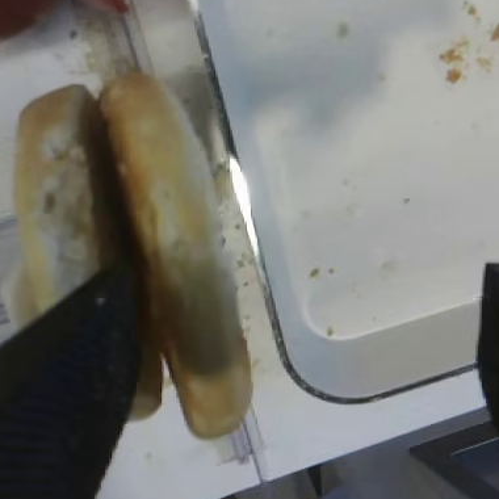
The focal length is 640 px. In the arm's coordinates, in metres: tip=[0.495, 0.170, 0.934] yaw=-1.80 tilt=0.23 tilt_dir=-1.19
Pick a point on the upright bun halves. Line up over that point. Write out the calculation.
Upright bun halves: at (167, 247)
Where the gripper would land: (248, 173)
Error right in the image ≈ -0.026 m
Error up in the image ≈ 0.011 m (as if seen from straight overhead; perspective puts the point's pixel below the landing spot)
Image right, in the arm's axes = (cos(yaw), sin(yaw)) = (cos(-1.80), sin(-1.80)) = (-0.227, -0.974)
Image up, in the arm's axes = (-sin(yaw), cos(yaw)) = (0.974, -0.227)
Move = error right × image right + error up × image up = -0.026 × (-0.227, -0.974) + 0.011 × (0.974, -0.227) = (0.017, 0.023) m
Target = tip + move = (0.495, 0.170) + (0.017, 0.023) = (0.512, 0.193) m
Distance to move = √(0.017² + 0.023²) = 0.029 m
Lined up to begin with (within 0.02 m)? 0.029 ≥ 0.02, so no
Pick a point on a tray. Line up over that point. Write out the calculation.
Tray: at (410, 352)
Where the gripper would land: (248, 173)
Error right in the image ≈ 0.057 m
Error up in the image ≈ -0.069 m
Image right, in the arm's axes = (cos(yaw), sin(yaw)) = (cos(-1.80), sin(-1.80)) = (-0.227, -0.974)
Image up, in the arm's axes = (-sin(yaw), cos(yaw)) = (0.974, -0.227)
Move = error right × image right + error up × image up = 0.057 × (-0.227, -0.974) + (-0.069) × (0.974, -0.227) = (-0.080, -0.040) m
Target = tip + move = (0.495, 0.170) + (-0.080, -0.040) = (0.415, 0.130) m
Distance to move = √((-0.080)² + (-0.040)²) = 0.089 m
Lined up to begin with (within 0.02 m)? 0.089 ≥ 0.02, so no
